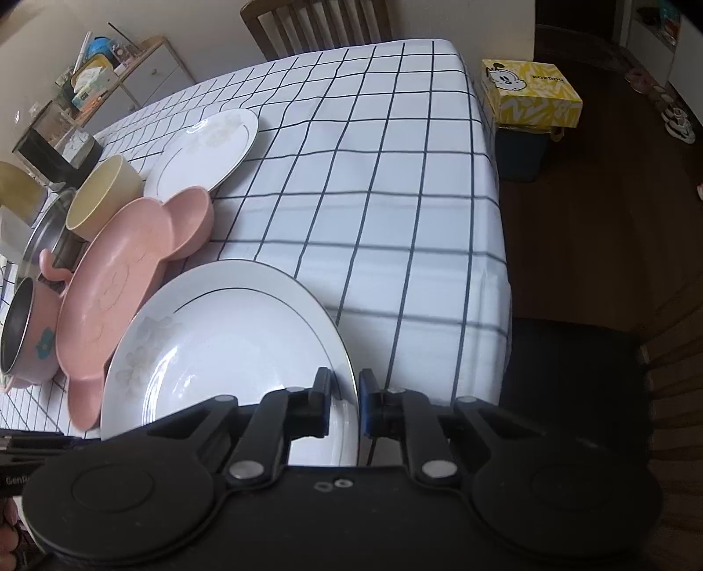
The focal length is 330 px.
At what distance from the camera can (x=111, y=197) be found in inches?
11.01

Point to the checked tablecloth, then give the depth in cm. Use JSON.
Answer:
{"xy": [372, 198], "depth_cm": 23.6}

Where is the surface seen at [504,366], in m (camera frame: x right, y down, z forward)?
(0.095, 0.041, 0.178)

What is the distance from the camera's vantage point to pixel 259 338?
0.603ft

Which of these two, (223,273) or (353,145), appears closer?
(223,273)

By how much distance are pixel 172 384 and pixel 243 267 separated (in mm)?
97

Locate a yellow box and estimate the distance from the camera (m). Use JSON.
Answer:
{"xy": [532, 92], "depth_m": 0.681}

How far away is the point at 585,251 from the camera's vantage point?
86.6 cm

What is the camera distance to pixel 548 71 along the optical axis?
27.61 inches

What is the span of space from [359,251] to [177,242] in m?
0.165

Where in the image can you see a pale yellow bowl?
(100, 198)

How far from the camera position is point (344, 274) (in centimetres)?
21.7

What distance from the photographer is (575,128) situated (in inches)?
41.59

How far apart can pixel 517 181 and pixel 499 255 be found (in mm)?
1070

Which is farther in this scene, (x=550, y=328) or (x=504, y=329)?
(x=550, y=328)

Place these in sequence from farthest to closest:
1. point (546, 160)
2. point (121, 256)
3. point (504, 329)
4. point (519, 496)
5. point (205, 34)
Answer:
point (546, 160), point (205, 34), point (121, 256), point (504, 329), point (519, 496)

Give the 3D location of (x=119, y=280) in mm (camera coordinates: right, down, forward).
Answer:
(-238, -20, 285)

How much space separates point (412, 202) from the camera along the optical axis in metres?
0.225

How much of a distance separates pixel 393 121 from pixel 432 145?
1.99 inches

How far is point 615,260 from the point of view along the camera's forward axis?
0.823 m

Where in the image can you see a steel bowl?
(44,232)

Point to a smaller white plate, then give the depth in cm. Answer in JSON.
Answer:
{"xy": [206, 148], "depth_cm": 32.9}
